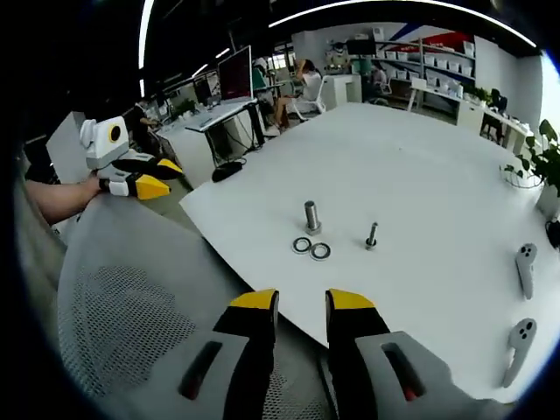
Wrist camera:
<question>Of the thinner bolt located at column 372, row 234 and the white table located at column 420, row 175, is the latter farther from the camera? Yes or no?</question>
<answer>Yes.</answer>
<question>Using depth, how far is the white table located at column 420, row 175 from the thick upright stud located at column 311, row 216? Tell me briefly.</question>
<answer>Approximately 34.8 centimeters.</answer>
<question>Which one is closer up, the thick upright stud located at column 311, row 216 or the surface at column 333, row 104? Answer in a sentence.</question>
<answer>That's the thick upright stud located at column 311, row 216.</answer>
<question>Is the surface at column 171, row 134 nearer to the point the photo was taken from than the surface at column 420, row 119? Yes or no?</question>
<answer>No.</answer>
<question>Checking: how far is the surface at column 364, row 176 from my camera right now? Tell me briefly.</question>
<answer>45.5 centimeters or so.</answer>
